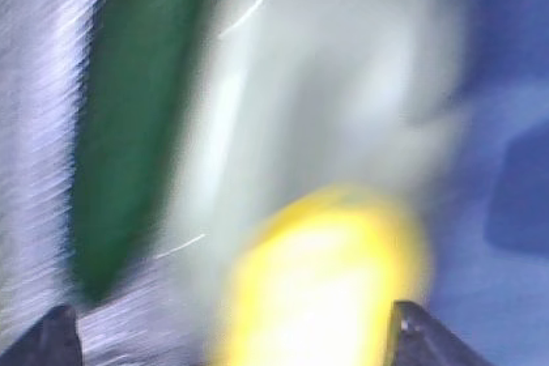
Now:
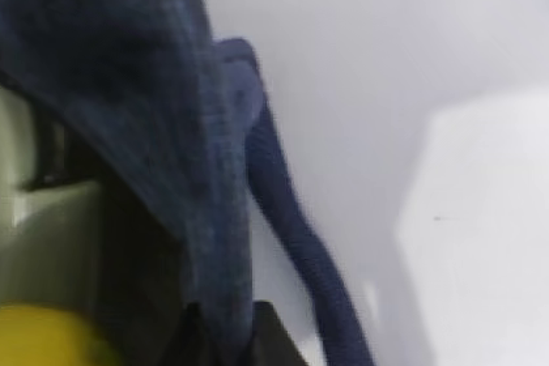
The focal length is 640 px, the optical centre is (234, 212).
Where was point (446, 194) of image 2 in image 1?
out of view
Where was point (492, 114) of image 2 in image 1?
out of view
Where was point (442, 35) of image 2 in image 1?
out of view
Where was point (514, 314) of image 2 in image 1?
out of view
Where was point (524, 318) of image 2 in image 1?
out of view
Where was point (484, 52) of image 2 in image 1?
out of view
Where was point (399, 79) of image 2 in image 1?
out of view
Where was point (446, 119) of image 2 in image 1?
out of view
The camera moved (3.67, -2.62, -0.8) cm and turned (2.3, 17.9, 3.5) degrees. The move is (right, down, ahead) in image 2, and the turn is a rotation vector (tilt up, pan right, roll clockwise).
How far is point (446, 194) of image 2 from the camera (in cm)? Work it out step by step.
Same point in image 1: out of view, so can't triangulate
Depth: about 15.9 cm
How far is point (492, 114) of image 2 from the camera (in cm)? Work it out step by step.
Same point in image 1: out of view, so can't triangulate
Depth: about 14.9 cm
